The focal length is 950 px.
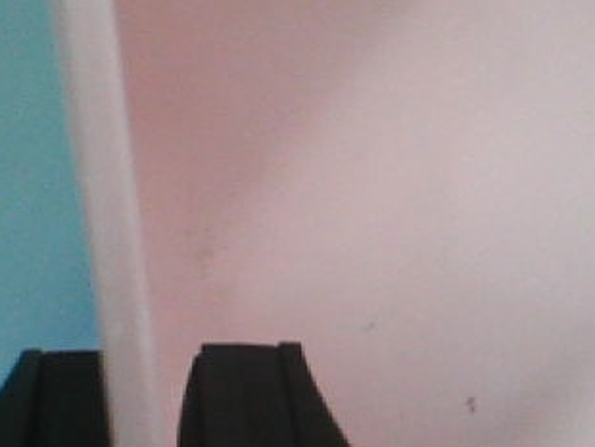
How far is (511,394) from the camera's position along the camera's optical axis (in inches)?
7.80

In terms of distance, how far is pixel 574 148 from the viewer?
18.9cm

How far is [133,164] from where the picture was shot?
0.618 feet

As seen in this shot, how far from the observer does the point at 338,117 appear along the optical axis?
0.17 m

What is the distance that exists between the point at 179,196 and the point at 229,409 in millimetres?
82

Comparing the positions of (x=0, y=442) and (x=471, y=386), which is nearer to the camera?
(x=0, y=442)

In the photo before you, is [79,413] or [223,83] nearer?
[79,413]

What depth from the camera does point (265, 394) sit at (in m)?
0.10

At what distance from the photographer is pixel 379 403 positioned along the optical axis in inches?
7.67

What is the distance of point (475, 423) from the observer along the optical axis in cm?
19.9

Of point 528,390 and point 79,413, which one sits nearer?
point 79,413

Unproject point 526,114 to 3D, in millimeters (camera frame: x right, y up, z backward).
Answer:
(42, 20, -183)

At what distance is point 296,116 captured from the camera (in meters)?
0.17

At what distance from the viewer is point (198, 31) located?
0.17m

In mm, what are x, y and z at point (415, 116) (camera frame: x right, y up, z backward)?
(21, 20, -177)

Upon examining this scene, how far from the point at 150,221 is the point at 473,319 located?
65mm

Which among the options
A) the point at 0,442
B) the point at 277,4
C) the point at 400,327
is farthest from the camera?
the point at 400,327

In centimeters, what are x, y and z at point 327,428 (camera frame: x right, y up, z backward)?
(0.3, -2.0, -9.6)

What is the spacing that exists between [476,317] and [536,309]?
1.2 cm

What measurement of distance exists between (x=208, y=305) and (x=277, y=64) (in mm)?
48

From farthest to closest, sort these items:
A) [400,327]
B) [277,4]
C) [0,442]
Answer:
1. [400,327]
2. [277,4]
3. [0,442]

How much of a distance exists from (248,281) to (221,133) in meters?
0.03
